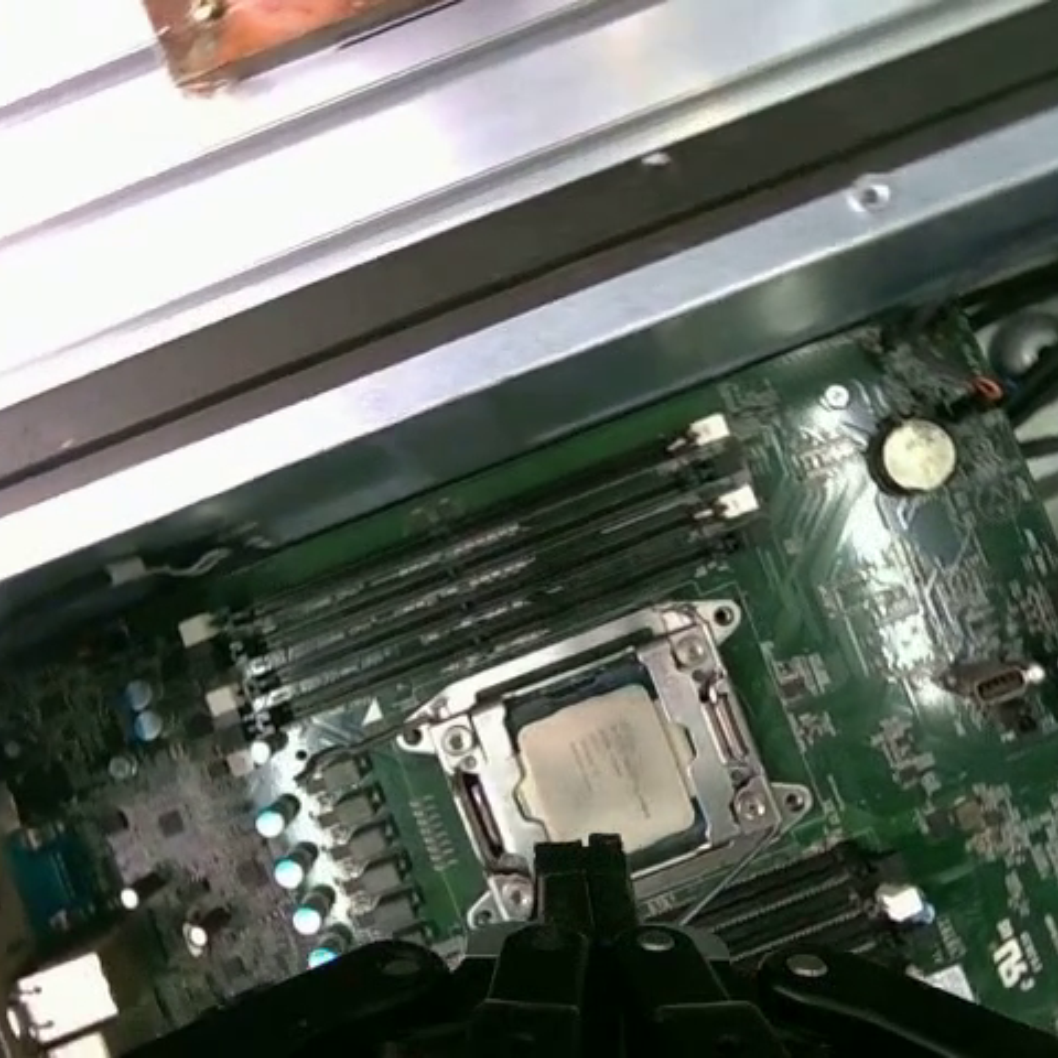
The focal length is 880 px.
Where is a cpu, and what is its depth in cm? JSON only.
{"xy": [600, 761], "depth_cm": 23.9}
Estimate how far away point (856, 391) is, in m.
0.248
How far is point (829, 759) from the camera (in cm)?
24.6
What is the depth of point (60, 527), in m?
0.101
